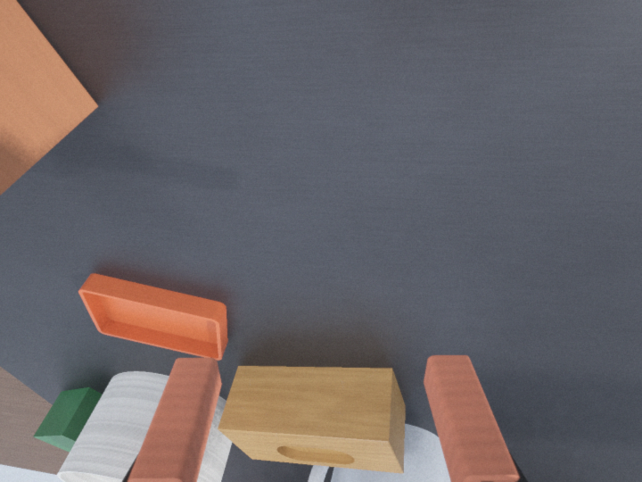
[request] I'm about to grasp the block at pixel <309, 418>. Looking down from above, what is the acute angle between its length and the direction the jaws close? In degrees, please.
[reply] 16 deg
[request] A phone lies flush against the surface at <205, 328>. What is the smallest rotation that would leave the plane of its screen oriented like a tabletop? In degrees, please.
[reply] 0 deg
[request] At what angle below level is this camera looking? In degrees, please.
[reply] 43 deg
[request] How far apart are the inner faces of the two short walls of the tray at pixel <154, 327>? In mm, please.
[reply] 73 millimetres
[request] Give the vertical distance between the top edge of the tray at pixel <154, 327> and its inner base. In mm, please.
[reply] 9 millimetres
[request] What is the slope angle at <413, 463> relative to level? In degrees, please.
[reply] 82 deg
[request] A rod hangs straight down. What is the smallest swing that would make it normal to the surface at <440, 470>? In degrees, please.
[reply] 81 deg
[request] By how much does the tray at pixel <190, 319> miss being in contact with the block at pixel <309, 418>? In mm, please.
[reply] 28 millimetres
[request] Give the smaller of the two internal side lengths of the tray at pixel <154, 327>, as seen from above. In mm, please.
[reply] 43 millimetres
